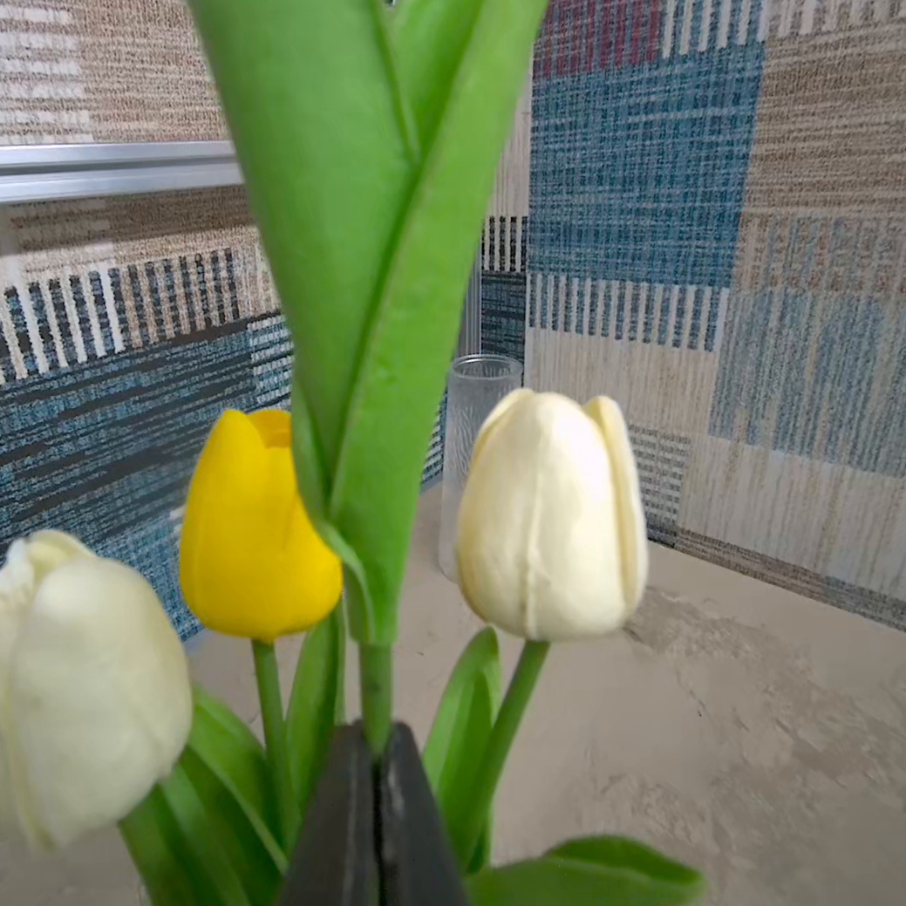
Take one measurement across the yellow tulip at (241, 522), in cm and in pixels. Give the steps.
Real span ~ 3.9 cm
Endpoints: (211, 432), (279, 635)
Apparent span = sqrt((279 - 211)**2 + (635 - 432)**2) = 214 px
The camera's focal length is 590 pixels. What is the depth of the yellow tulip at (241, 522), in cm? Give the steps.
Depth = focal length * real span / apparent span = 590 * 3.9 / 214 = 10.8 cm
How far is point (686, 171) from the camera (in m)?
0.552
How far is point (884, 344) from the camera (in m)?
0.490
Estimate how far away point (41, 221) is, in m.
0.411
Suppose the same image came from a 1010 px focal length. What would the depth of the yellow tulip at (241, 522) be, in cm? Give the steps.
Depth = focal length * real span / apparent span = 1010 * 3.9 / 214 = 18.4 cm
